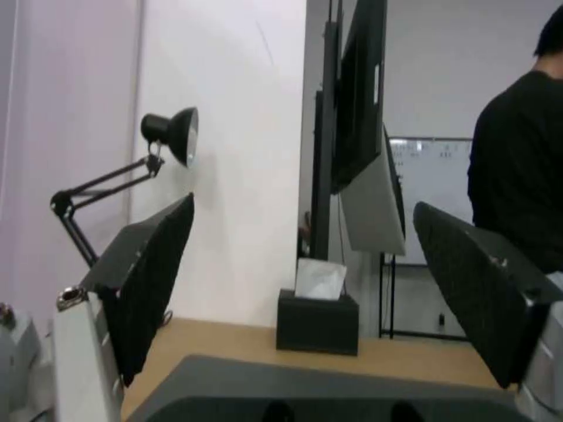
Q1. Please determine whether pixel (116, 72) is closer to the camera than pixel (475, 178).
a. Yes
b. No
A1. a.

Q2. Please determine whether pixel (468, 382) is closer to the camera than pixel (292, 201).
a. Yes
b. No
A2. a.

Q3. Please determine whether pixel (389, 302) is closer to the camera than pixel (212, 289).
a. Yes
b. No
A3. b.

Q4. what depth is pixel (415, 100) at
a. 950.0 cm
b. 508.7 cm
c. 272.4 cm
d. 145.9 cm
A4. c.

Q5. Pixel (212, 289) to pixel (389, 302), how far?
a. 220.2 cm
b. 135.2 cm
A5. a.

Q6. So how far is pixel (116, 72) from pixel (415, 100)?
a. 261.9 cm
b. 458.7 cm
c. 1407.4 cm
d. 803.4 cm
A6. a.

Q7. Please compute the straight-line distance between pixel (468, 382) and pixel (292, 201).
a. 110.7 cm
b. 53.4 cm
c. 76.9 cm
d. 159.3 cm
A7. b.

